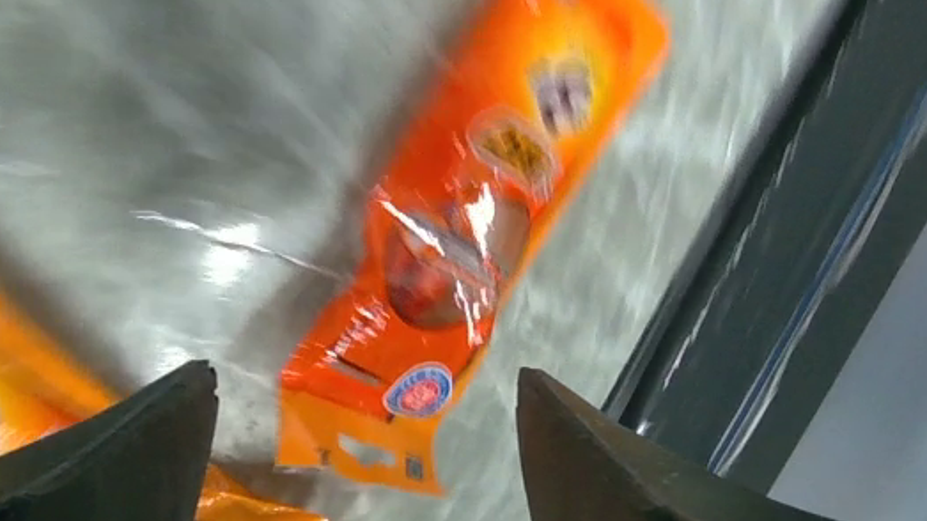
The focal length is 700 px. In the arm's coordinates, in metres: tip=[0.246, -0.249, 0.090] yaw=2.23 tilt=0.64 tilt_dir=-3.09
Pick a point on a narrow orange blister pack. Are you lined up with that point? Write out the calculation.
Narrow orange blister pack: at (566, 45)
Spot straight below the gripper: (275, 267)
Error right in the picture ≈ 0.087 m
Error up in the picture ≈ 0.067 m
Picture right, in the arm's axes = (cos(yaw), sin(yaw)) = (cos(2.23), sin(2.23)) = (-0.612, 0.790)
Picture up, in the arm's axes = (-sin(yaw), cos(yaw)) = (-0.790, -0.612)
Move = error right · picture right + error up · picture up = 0.087 · (-0.612, 0.790) + 0.067 · (-0.790, -0.612) = (-0.106, 0.028) m
Goal = tip + move = (0.246, -0.249) + (-0.106, 0.028) = (0.140, -0.221) m
Length of the move = √((-0.106)² + 0.028²) = 0.110 m
Lined up (within 0.02 m)? 0.110 ≥ 0.02, so no
